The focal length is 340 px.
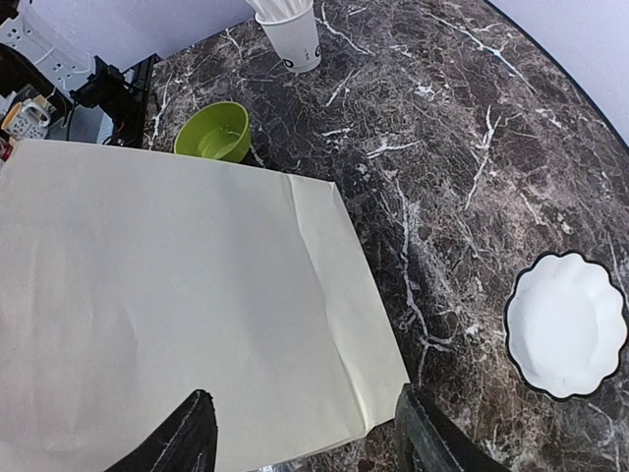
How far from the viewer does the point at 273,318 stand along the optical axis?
202 millimetres

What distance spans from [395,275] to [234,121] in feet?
1.00

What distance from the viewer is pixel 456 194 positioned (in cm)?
35.4

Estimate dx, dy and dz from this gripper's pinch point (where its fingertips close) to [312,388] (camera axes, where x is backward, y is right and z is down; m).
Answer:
(-0.097, 0.004, 0.040)

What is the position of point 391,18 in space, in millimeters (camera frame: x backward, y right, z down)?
(-511, 157, -397)

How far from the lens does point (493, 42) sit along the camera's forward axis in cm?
43.1

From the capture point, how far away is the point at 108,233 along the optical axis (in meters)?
0.16

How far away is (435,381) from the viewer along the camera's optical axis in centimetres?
28.6

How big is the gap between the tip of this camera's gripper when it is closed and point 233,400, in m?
0.08

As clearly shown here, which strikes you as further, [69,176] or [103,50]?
[103,50]

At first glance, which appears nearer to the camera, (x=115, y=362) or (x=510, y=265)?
(x=115, y=362)

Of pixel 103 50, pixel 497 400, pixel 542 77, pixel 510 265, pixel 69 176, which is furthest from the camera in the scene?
pixel 103 50

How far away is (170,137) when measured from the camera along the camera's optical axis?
522mm

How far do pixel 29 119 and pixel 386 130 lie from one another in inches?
33.99

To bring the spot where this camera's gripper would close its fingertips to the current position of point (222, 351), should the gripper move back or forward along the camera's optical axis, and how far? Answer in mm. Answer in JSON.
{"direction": "forward", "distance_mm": 74}

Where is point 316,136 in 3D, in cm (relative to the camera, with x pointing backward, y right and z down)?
(-43.7, 1.5, -13.5)

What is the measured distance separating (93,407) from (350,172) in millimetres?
356

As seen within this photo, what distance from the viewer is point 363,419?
19.8 centimetres

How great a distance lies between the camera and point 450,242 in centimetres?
33.5

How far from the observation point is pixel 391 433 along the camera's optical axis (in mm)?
276

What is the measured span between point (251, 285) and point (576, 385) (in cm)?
30.0

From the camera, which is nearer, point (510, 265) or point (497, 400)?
point (497, 400)

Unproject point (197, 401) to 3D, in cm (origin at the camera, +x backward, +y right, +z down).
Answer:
(-8.4, -3.0, 4.6)

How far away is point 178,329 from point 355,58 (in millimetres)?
488

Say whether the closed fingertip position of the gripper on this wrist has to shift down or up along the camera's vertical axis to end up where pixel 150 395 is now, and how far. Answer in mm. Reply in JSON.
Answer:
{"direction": "down", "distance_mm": 23}

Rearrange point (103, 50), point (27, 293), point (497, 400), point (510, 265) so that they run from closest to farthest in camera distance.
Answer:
point (27, 293) → point (497, 400) → point (510, 265) → point (103, 50)

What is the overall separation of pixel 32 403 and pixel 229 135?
1.389 feet
